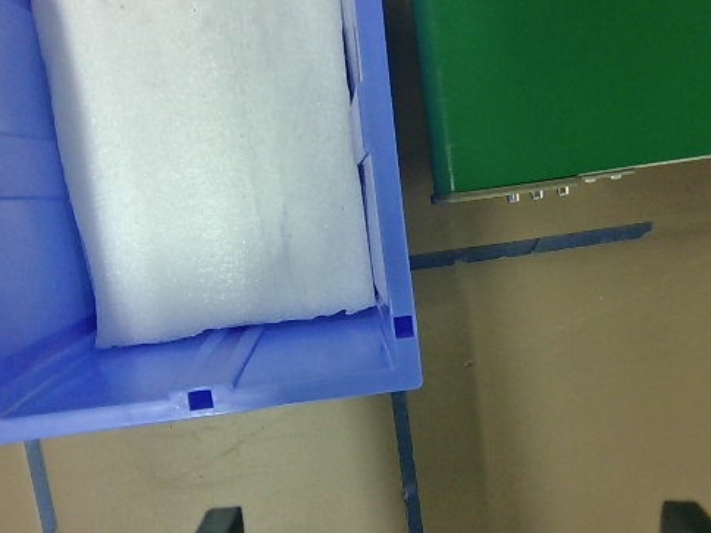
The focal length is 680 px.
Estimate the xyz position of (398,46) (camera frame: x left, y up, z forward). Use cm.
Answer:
(-2.7, 13.7, 42.7)

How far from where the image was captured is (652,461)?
0.467m

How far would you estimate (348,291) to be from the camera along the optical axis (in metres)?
0.410

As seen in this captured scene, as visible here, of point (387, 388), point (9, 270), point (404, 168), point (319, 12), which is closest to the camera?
point (387, 388)

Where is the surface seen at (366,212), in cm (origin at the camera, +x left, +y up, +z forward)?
(-0.7, 3.2, 40.1)

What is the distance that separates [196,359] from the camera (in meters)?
0.373

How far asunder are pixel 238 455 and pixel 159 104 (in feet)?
0.752

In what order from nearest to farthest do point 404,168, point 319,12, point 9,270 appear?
point 9,270 < point 319,12 < point 404,168

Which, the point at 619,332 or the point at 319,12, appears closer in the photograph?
the point at 319,12

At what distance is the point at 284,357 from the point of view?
0.352 metres

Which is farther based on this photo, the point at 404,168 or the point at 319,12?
the point at 404,168

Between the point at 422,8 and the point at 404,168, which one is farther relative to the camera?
the point at 404,168

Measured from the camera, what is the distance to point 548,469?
46.5 centimetres

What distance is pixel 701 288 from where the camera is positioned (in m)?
0.454

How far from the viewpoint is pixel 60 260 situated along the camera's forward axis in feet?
1.278

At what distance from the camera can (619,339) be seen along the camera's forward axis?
45.6 centimetres

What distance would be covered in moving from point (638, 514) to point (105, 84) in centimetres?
44.8

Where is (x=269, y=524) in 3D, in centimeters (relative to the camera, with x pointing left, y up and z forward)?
(5.8, -17.6, 46.4)

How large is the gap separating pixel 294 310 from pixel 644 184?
0.803 feet

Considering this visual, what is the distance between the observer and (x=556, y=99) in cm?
36.4

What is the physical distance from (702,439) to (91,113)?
45.2 centimetres

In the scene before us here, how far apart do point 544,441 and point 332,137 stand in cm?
25.1

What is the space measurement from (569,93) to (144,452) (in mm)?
346
